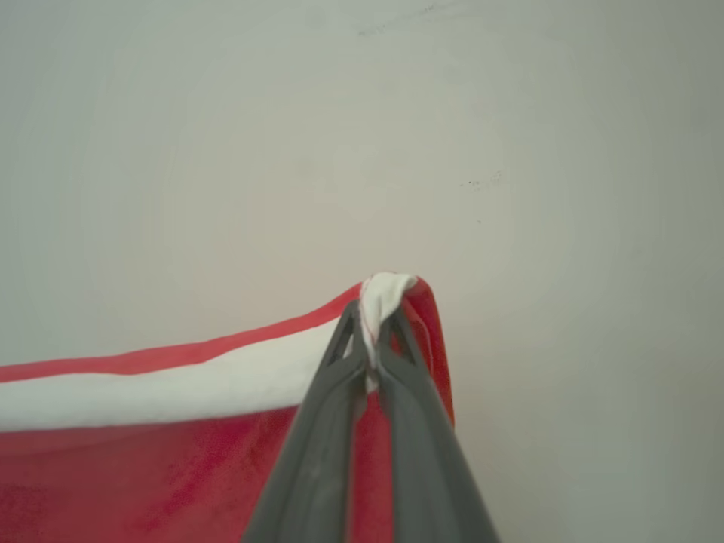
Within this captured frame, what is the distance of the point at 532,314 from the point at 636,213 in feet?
0.310

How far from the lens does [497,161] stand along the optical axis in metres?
0.260

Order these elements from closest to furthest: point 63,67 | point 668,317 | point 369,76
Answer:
point 668,317 < point 369,76 < point 63,67

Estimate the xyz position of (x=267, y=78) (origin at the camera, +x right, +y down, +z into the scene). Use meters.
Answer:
(-0.074, -0.152, 0.306)

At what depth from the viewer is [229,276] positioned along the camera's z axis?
31.6 centimetres

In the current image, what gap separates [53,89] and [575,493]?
21.53 inches

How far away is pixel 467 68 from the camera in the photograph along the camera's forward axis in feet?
0.883

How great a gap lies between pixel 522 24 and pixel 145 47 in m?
0.296

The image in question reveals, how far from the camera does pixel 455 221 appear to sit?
268 mm

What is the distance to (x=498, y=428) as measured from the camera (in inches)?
10.60

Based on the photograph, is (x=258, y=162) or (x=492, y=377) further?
(x=258, y=162)

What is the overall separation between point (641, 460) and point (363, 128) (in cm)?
32.4

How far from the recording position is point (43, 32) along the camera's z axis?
34.1cm

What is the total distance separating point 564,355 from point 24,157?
488 millimetres

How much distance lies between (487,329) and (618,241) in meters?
0.107

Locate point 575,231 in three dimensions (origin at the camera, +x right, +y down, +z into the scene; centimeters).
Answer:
(14.6, -2.8, 24.7)

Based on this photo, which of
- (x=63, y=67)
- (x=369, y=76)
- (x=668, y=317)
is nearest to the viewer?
(x=668, y=317)

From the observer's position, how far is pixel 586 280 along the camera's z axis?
0.811ft

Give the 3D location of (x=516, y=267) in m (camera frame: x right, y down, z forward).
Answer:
(0.111, -0.003, 0.259)

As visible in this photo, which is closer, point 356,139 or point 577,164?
point 577,164

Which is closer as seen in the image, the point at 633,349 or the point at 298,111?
the point at 633,349

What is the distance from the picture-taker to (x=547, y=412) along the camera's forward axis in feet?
0.859

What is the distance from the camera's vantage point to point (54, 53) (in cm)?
33.8
